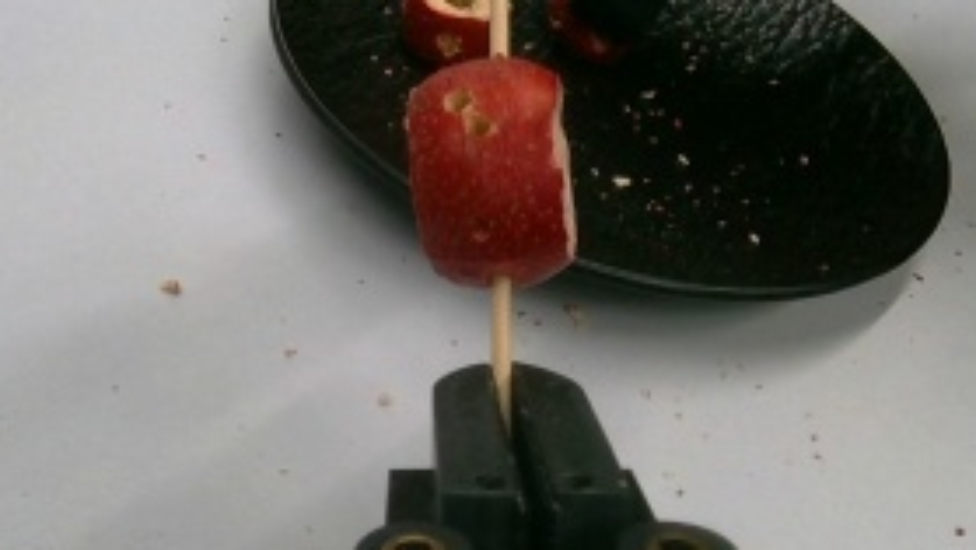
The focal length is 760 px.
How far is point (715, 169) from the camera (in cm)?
22.3
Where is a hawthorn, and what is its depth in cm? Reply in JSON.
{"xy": [488, 173], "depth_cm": 8.8}
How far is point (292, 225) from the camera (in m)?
0.19
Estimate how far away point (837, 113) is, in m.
0.24
